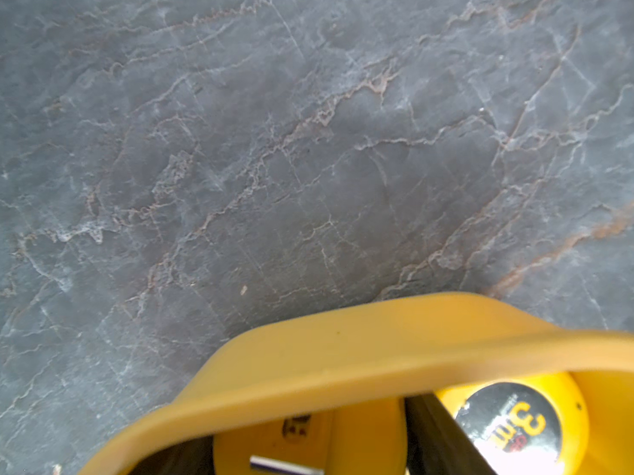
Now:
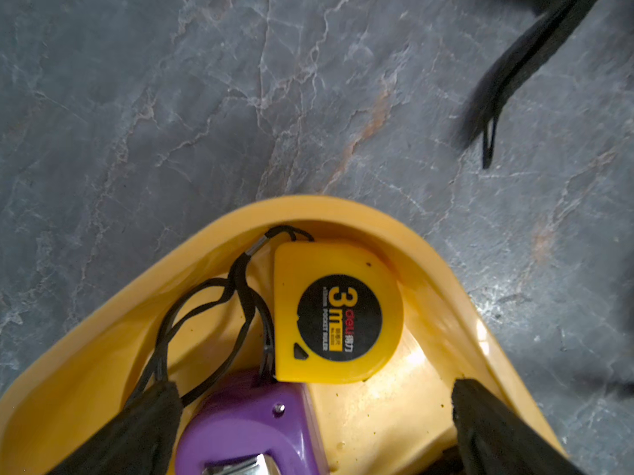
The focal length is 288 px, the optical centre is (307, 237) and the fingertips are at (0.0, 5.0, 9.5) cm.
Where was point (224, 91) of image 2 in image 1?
[475, 108]
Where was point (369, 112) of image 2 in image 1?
[612, 212]
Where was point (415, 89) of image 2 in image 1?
out of view
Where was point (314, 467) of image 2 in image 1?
out of view
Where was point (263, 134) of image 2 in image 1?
[492, 177]
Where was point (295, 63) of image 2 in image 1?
[565, 121]
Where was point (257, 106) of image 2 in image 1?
[502, 143]
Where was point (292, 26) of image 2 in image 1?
[584, 80]
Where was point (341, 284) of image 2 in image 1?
[535, 405]
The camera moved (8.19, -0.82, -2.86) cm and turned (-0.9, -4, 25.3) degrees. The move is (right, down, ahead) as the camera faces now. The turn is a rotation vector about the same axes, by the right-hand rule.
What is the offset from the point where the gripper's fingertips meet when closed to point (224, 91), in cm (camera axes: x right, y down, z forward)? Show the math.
In image 1: (475, 108)
Lens distortion: small
Without the rotation = (475, 108) rotated by (0.9, 4, -25.3) degrees = (427, 31)
Disparity in x = 427 − 224 = 203 px
Pixels from centre = 427 − 307 = 120 px
Depth = (focal length × move right − pixels from centre × move ahead) / disparity = (288 × 8.19 − 120 × (-2.86)) / 203 = (2358.72 − (-343.2)) / 203 = 2701.92 / 203 = 13.3 cm
Right of the camera ≈ -3.9 cm
Down from the camera ≈ -6.3 cm
From the fingertips = (right, down, depth) − fingertips = (-3.9, -6.3, 13.3) − (0.0, 5.0, 9.5) = (-3.9, -11.3, 3.8) cm
Between the fingers? no
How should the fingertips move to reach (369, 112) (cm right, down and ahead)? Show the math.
In image 1: (612, 212)
Lens distortion: small
Without the rotation = (612, 212) rotated by (0.9, 4, -25.3) degrees = (614, 62)
Disparity in x = 614 − 369 = 245 px
Pixels from centre = 614 − 307 = 307 px
Depth = (focal length × move right − pixels from centre × move ahead) / disparity = (288 × 8.19 − 307 × (-2.86)) / 245 = (2358.72 − (-878.02)) / 245 = 3236.74 / 245 = 13.2 cm
Right of the camera ≈ 2.8 cm
Down from the camera ≈ -5.4 cm
From the fingertips = (right, down, depth) − fingertips = (2.8, -5.4, 13.2) − (0.0, 5.0, 9.5) = (2.8, -10.4, 3.7) cm
Between the fingers? no
